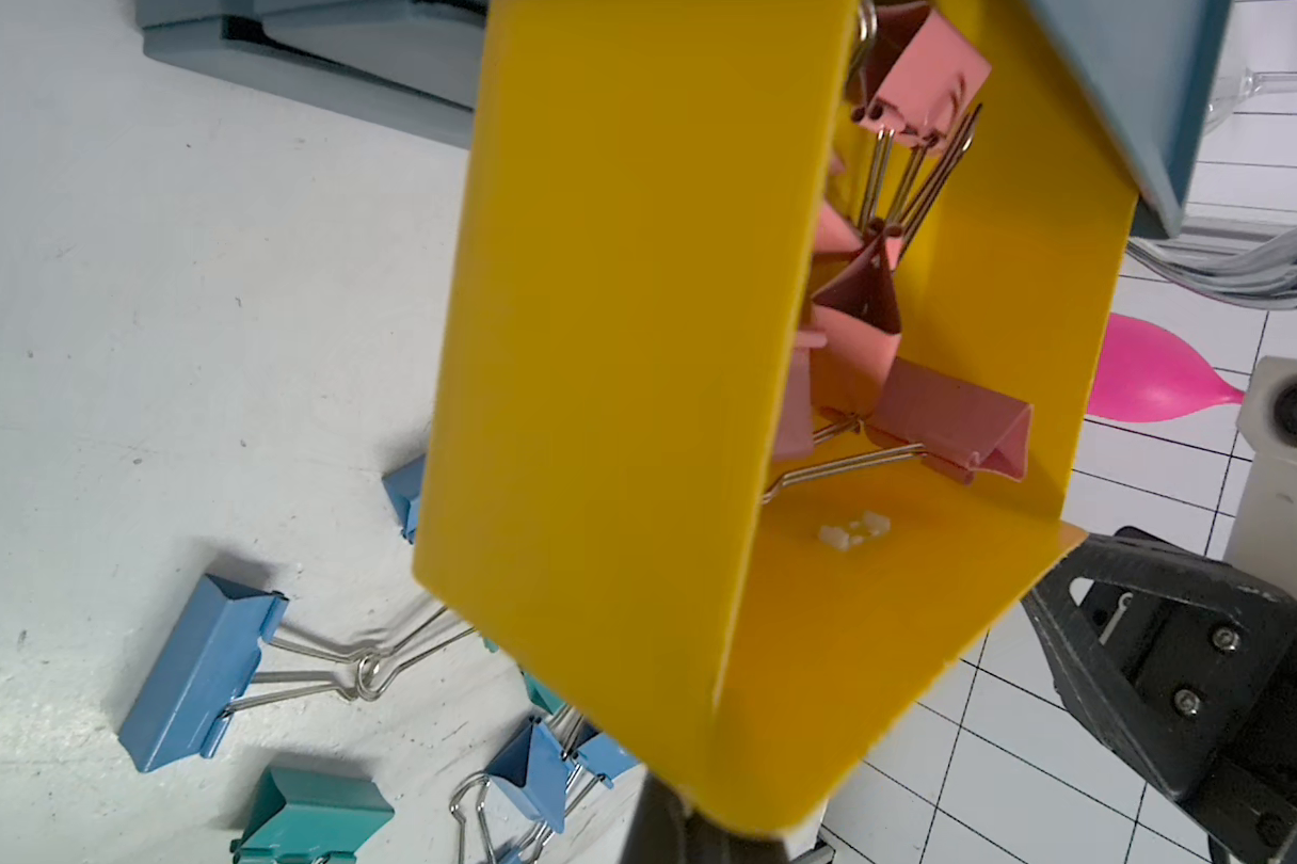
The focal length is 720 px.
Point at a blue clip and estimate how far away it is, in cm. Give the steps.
Pixel: (229, 619)
Opposite edges: (159, 655), (238, 697)
Span in the image = √((238 − 159)² + (697 − 655)²) = 89 px
Real span ≈ 2.7 cm
Distance = focal length × real span / span in the image = 720 × 2.7 / 89 = 21.8 cm
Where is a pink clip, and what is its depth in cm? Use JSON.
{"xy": [933, 411], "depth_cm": 20.0}
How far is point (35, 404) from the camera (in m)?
0.191
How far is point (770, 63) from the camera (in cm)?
7.0
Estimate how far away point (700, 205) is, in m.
0.076
